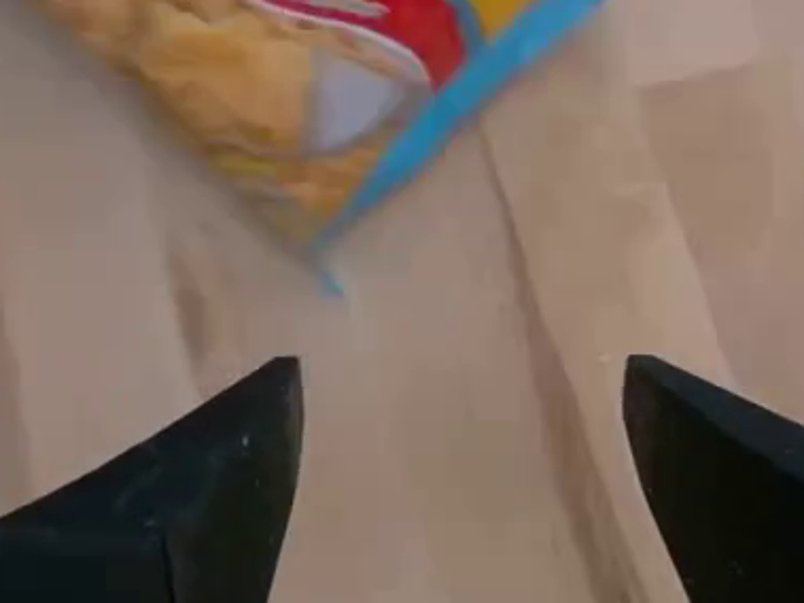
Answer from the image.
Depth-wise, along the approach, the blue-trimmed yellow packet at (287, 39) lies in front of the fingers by 9.3 cm.
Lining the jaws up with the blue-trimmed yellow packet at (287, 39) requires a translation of 4.1 cm to the left and 4.7 cm up.
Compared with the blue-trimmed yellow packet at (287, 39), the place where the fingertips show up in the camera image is lower.
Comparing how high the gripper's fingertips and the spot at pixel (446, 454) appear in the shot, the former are higher.
